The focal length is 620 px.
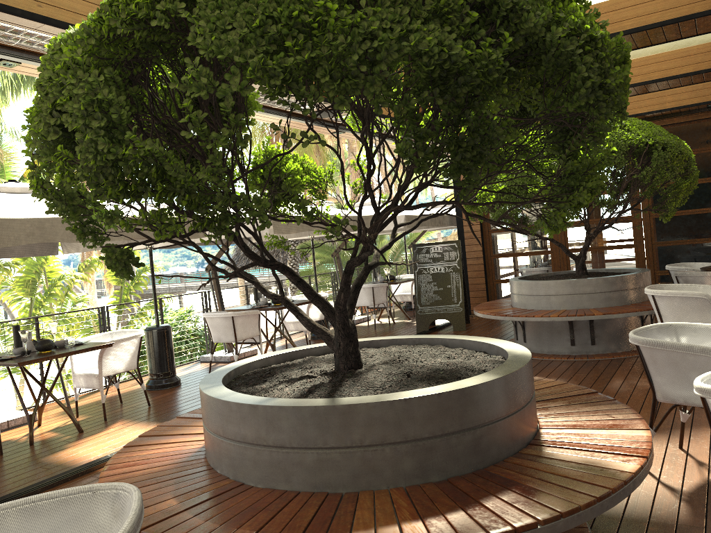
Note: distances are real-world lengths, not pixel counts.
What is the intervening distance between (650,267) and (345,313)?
8.22 meters

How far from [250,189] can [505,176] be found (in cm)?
163

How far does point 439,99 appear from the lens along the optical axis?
168 cm

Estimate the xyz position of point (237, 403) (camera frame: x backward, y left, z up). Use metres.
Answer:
(-2.47, 0.47, -0.60)

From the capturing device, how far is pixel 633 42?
17.6 feet

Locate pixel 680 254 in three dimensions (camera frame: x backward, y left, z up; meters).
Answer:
(-9.44, -4.98, 0.01)

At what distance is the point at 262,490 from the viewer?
93.5 inches

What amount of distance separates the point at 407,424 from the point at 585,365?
4.60m

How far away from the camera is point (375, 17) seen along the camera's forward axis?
64.4 inches

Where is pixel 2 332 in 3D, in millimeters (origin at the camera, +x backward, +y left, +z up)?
(-11877, 6812, -1493)

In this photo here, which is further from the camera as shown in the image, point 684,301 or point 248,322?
point 248,322

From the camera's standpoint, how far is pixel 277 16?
5.50 feet

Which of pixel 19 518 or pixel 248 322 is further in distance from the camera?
pixel 248 322

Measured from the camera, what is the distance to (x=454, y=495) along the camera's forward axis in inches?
85.1

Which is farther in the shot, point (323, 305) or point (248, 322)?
point (248, 322)

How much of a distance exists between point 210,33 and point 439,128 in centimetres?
69

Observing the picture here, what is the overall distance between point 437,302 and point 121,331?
4882 mm

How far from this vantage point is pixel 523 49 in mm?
2106

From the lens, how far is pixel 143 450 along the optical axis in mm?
3049

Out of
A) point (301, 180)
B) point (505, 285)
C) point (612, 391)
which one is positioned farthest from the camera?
point (505, 285)

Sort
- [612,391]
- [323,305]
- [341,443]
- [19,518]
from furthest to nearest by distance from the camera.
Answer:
[612,391], [323,305], [341,443], [19,518]

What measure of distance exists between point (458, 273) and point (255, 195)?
809cm

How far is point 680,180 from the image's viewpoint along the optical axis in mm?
7150
